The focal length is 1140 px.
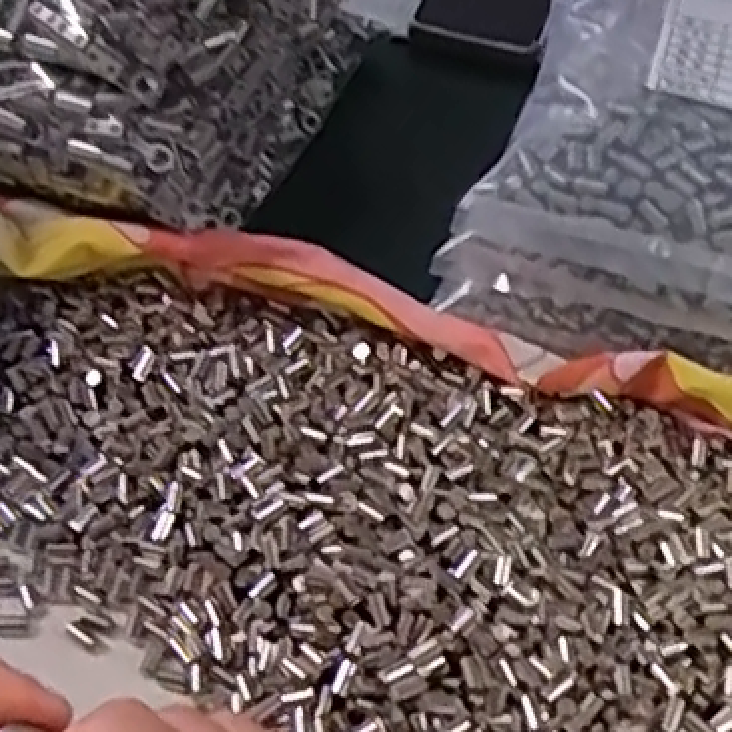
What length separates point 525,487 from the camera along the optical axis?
1.351 ft

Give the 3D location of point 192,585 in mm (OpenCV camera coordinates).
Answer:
(-59, 75, 391)

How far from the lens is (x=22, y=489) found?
1.357 ft

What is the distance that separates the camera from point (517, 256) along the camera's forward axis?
1.413 ft

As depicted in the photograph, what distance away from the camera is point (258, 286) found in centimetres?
45.2

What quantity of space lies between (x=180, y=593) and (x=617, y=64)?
10.02 inches

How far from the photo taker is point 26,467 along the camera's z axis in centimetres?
41.8

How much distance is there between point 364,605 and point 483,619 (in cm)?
3.9

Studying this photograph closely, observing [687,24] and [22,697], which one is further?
[687,24]

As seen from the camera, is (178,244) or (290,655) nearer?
(290,655)

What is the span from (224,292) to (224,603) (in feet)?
0.424

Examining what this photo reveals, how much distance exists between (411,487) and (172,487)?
0.086 m

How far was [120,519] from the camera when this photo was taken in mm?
410

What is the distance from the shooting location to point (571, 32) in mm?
460

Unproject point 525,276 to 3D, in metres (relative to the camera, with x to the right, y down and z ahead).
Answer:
(0.060, -0.034, 0.427)

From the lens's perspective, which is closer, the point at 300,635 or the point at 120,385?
the point at 300,635

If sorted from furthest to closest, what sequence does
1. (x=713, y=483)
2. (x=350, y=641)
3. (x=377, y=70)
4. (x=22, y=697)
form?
(x=377, y=70) → (x=713, y=483) → (x=350, y=641) → (x=22, y=697)

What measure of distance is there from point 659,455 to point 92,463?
8.20 inches

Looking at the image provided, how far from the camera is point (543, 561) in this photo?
38.5 cm

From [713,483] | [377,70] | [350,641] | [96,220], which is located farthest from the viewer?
[377,70]

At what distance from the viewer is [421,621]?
369 millimetres

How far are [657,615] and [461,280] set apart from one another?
0.502ft

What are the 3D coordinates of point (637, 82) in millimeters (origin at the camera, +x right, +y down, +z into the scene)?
(101, -105, 418)
